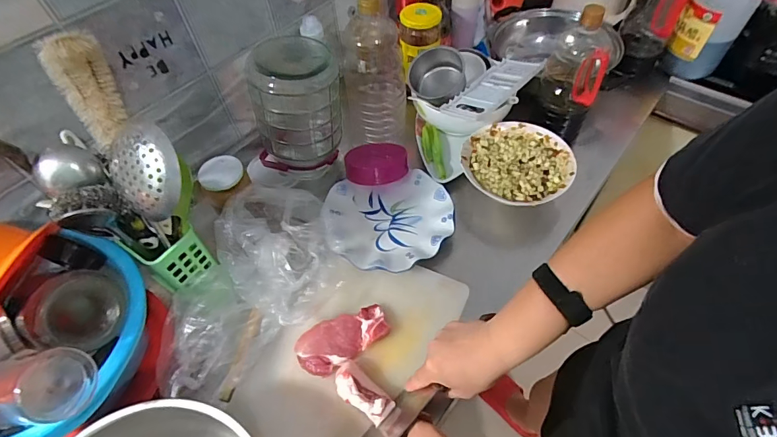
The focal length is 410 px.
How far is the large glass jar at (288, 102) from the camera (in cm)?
72.0
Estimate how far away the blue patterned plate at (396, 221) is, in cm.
69.9
